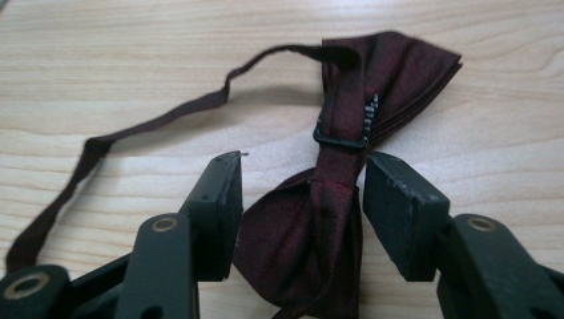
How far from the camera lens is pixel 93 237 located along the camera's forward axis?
0.133 m

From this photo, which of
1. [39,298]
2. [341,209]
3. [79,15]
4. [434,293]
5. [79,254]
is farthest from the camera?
[79,15]

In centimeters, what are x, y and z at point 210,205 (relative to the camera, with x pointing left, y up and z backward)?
(1.7, -1.1, -6.9)

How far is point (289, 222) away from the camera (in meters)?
0.092

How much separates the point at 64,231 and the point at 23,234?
17mm

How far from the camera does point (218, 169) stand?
0.283 ft

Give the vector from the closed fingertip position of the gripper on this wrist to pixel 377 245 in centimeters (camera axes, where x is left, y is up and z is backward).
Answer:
(-3.0, -2.8, -0.4)

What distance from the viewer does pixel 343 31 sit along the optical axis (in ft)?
0.470

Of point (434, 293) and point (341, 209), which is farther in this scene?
point (434, 293)

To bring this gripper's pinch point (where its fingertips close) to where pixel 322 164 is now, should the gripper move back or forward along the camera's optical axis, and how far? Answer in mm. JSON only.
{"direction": "back", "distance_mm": 22}

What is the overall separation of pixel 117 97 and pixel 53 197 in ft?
0.189

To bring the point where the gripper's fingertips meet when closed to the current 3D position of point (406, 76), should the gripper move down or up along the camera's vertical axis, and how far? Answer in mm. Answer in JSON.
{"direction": "up", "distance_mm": 40}

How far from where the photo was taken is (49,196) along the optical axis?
14.0cm

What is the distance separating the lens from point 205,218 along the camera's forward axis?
70 millimetres

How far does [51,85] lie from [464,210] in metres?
0.213

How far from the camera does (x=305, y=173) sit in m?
0.101

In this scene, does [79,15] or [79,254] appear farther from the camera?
[79,15]

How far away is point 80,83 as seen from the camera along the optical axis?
154 mm

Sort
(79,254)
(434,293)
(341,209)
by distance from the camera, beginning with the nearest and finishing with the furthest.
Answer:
(341,209), (434,293), (79,254)

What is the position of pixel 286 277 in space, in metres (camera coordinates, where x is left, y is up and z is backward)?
(-0.002, -0.036, -0.088)

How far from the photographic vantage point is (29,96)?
156 millimetres

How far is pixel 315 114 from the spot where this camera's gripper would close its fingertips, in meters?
0.035

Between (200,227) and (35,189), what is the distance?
124 mm

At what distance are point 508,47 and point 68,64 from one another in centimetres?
22.3

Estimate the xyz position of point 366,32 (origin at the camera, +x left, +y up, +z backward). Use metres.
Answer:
(-0.042, 0.062, -0.142)

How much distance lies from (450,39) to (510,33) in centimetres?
2.6
